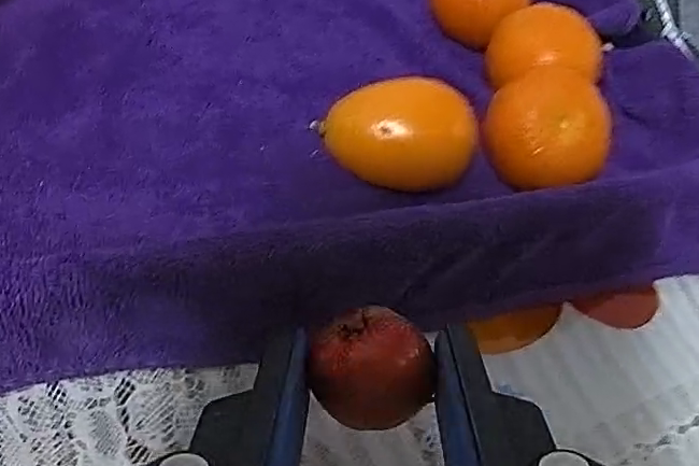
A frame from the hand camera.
the small red fruit located at (370, 358) how wide
Round it. Reply in plain English.
Answer:
The width of the small red fruit located at (370, 358) is 2 centimeters.
How much distance separates the camera from the purple cloth? Round it. Reply in plain English.
Answer:
Looking through the camera, the purple cloth is about 16 centimeters away.
